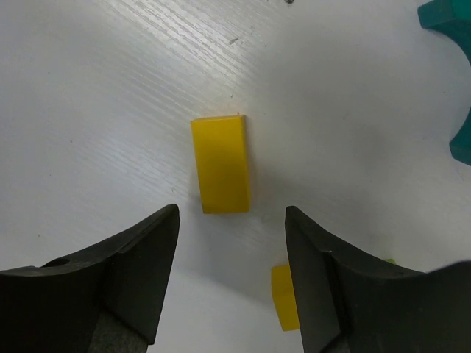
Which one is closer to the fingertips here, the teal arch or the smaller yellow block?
the smaller yellow block

